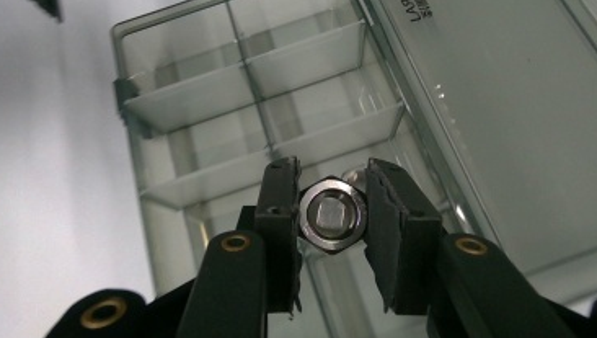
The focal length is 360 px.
Is the metal hex nut at x=331, y=216 more in the foreground than the box at x=196, y=87?
1) Yes
2) No
1) Yes
Is the surface at x=191, y=325 or the surface at x=79, y=191 the nearer one?
1) the surface at x=191, y=325
2) the surface at x=79, y=191
1) the surface at x=191, y=325
The surface at x=380, y=46 is how far from the camera?
1) 8.1 centimeters
2) 17.8 centimeters
3) 38.7 centimeters
4) 84.3 centimeters
2) 17.8 centimeters
how far between the surface at x=526, y=33 and the metal hex nut at x=331, y=216
1) 4.2 centimeters
2) 11.7 centimeters
3) 19.4 centimeters
4) 7.0 centimeters
3) 19.4 centimeters
Quick check: how far is the surface at x=191, y=325 from the box at x=196, y=87?
1) 3.3 centimeters
2) 7.1 centimeters
3) 15.2 centimeters
4) 32.6 centimeters
3) 15.2 centimeters
